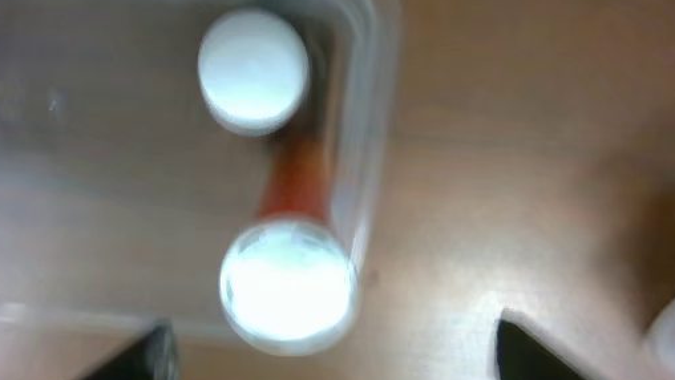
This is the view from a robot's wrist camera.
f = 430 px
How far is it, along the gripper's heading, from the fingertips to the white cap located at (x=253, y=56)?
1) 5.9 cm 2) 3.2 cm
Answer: 1
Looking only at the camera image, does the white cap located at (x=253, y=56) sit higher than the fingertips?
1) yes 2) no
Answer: 1
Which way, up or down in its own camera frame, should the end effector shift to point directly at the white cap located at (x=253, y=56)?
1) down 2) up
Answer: 2
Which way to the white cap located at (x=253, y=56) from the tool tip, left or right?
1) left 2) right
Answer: 1
